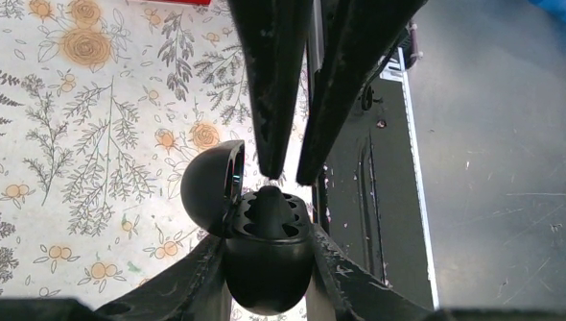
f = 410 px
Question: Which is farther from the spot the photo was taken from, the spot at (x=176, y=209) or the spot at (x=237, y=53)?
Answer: The spot at (x=237, y=53) is further.

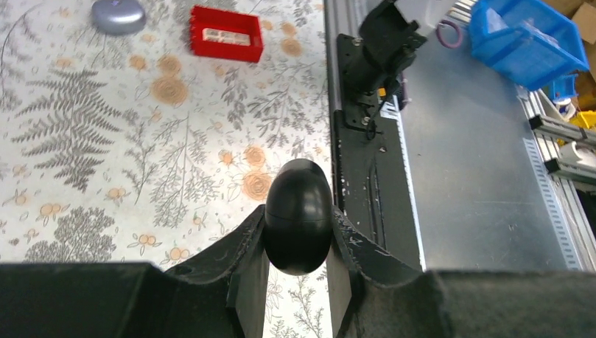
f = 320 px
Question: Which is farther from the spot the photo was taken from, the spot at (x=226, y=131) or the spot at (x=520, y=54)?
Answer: The spot at (x=520, y=54) is further.

